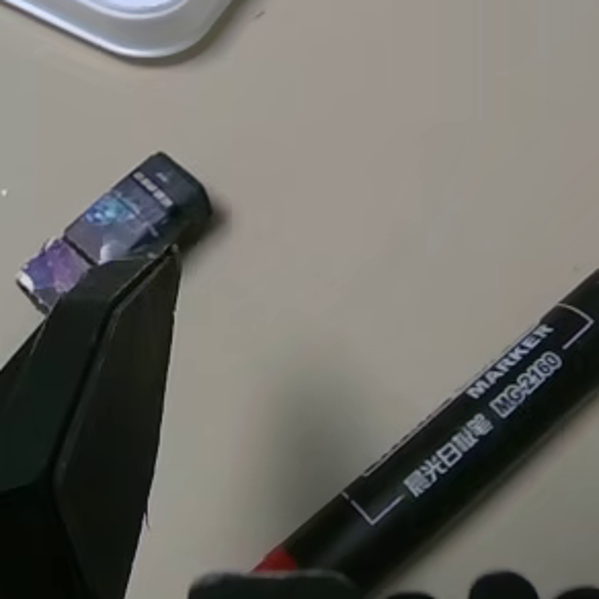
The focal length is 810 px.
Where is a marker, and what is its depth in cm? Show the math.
Position in the image: (466, 433)
Edges: (439, 410), (499, 479)
Size in pixels = sqrt((499 - 439)^2 + (479 - 410)^2) = 91 px
Actual size ≈ 1.7 cm
Distance from the camera = focal length * actual size / size in pixels = 810 * 1.7 / 91 = 15.1 cm
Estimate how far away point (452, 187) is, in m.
0.20
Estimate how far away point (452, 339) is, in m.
0.18
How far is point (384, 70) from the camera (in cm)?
21.0
